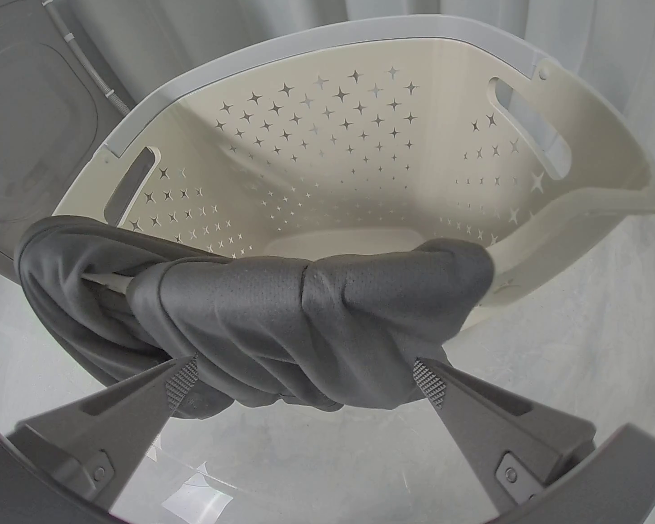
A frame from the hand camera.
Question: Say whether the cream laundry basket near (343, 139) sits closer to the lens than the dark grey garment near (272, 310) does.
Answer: No

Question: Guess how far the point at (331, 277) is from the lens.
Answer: ~8.6 cm

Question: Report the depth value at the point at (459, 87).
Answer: ~18.6 cm

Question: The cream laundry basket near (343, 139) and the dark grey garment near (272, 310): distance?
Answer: ~27.0 cm

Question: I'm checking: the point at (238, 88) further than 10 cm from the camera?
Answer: Yes

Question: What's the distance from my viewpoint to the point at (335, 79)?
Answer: ~21.2 cm

